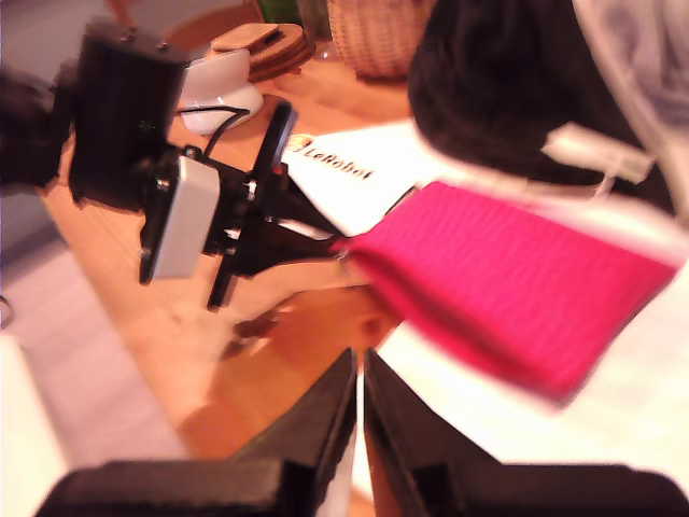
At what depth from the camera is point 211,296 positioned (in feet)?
1.291

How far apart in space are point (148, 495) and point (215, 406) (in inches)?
12.16

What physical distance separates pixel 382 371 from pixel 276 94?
0.707 metres

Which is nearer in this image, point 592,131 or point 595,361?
point 595,361

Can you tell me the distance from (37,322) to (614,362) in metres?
0.478

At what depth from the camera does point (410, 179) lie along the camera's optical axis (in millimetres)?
501

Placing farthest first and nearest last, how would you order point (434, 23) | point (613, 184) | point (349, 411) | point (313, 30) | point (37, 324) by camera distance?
point (313, 30) → point (434, 23) → point (37, 324) → point (613, 184) → point (349, 411)

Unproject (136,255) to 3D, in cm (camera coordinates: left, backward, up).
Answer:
(22.2, -50.3, 0.5)

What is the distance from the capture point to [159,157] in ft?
0.997

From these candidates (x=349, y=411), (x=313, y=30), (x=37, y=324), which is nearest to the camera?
(x=349, y=411)

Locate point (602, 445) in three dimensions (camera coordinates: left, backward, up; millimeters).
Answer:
(-136, -266, -100)

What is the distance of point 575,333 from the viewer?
11.06 inches

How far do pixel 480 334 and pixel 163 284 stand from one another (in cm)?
30.1

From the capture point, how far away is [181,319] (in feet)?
1.364

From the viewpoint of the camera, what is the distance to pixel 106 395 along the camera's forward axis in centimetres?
37.2

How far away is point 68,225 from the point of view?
575mm

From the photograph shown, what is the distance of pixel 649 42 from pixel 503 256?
9.66 inches

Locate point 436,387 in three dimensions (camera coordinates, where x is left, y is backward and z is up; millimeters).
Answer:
(-55, -315, -82)

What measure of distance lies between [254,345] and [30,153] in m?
0.193

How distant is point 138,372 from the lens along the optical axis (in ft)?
1.253

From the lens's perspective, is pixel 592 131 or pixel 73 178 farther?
pixel 592 131

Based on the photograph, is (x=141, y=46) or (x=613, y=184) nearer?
(x=141, y=46)

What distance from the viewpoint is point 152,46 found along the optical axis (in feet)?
0.935
